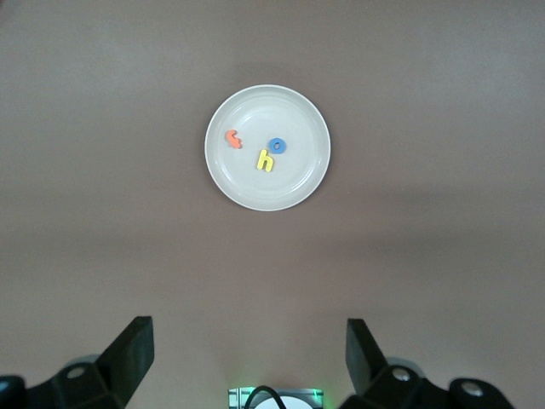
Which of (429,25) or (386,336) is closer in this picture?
(429,25)

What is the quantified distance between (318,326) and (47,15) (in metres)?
0.689

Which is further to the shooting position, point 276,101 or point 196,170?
point 196,170

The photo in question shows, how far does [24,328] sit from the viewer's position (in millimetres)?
645

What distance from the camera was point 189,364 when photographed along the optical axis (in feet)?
2.181

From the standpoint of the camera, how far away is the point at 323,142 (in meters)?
0.528

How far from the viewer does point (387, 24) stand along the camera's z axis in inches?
19.40

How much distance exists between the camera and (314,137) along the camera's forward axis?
0.531 m

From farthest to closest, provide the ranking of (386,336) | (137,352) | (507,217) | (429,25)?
(386,336)
(507,217)
(429,25)
(137,352)

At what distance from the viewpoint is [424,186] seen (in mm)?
560

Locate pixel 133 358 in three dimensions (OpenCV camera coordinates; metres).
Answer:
(-0.055, 0.060, 0.128)

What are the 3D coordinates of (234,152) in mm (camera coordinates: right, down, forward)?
(-66, -88, 541)

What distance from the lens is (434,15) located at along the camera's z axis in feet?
1.605

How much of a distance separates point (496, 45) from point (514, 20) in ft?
0.129

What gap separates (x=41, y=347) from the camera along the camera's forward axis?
2.152ft

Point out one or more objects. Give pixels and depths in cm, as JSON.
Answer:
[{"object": "beige plate", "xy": [289, 188], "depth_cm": 55.6}]

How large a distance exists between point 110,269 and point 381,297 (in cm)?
51.0

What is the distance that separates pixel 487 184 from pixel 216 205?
1.527ft
